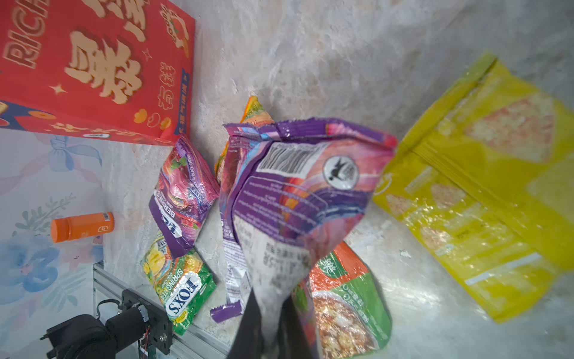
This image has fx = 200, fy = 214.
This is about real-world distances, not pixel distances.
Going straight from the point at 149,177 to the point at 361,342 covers 46.1 centimetres.
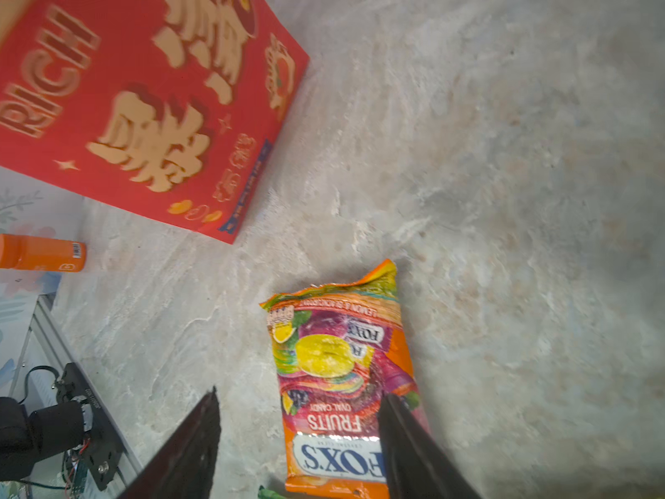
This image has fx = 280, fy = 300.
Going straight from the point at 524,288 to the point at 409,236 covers 8.1 centimetres.
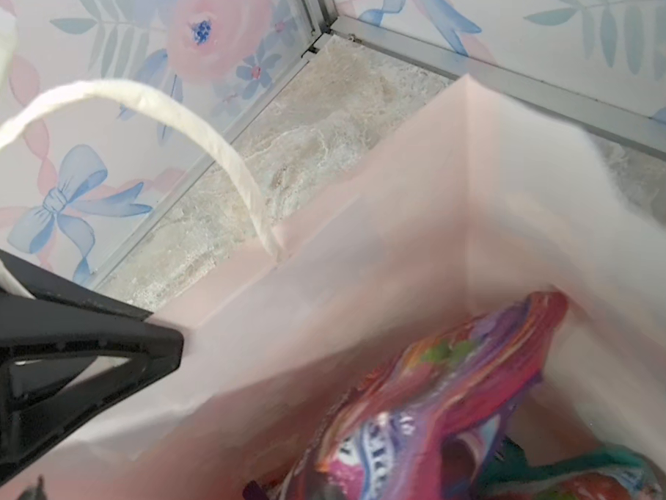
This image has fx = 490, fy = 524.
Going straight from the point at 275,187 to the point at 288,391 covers 31.3 centimetres.
